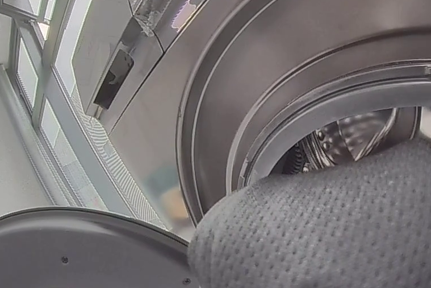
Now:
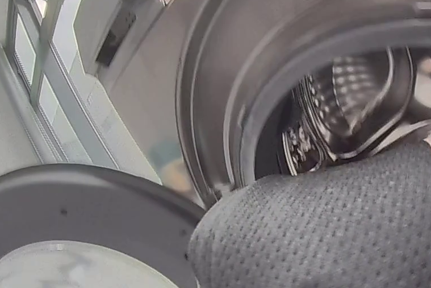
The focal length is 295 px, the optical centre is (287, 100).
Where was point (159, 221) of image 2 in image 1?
[163, 269]
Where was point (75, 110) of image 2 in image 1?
[78, 135]
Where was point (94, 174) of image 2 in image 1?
[95, 220]
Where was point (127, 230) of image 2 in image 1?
[129, 277]
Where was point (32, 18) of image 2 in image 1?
[34, 41]
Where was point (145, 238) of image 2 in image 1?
[148, 284]
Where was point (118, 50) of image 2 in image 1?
[117, 93]
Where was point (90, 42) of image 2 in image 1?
[89, 83]
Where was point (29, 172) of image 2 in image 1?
[30, 216]
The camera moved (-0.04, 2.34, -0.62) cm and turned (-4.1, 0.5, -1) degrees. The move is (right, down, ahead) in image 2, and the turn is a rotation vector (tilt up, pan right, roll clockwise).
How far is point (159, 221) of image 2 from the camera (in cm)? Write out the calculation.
Match in image 1: (163, 269)
Lens distortion: too large to triangulate
Depth ≈ 27.6 cm
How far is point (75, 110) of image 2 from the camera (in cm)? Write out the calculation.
Match in image 1: (78, 135)
Lens distortion: too large to triangulate
Depth ≈ 222.1 cm
